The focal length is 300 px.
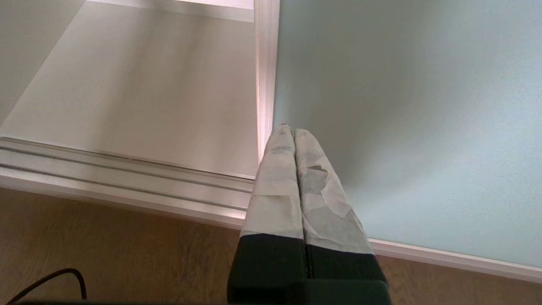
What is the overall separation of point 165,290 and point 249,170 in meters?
0.313

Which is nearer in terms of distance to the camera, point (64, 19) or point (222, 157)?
point (222, 157)

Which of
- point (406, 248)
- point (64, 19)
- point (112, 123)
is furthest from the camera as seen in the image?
point (64, 19)

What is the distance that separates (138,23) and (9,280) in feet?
2.334

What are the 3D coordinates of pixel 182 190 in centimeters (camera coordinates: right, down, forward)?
(-19.6, 8.3, 65.1)

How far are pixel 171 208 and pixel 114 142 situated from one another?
21.4cm

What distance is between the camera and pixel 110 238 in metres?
0.664

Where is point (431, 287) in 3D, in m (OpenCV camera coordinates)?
(0.368, 0.312, 0.687)

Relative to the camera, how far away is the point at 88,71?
2.521 feet

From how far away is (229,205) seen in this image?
2.107 ft

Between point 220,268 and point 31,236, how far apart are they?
0.441 meters

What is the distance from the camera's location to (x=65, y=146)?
0.679 m

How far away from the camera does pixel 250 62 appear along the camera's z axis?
76.6cm

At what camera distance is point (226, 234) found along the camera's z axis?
0.682 m

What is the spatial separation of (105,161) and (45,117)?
206mm

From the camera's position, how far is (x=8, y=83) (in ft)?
2.260

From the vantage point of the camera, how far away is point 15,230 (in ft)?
2.170

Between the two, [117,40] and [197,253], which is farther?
[117,40]

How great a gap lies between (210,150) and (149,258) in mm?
275

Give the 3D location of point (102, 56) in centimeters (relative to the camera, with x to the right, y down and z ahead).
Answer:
(-46.0, -26.0, 79.1)

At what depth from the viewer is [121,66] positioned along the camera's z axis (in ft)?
2.558

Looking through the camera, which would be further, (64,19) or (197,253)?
(64,19)

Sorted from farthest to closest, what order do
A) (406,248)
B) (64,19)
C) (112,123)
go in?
(64,19) → (112,123) → (406,248)
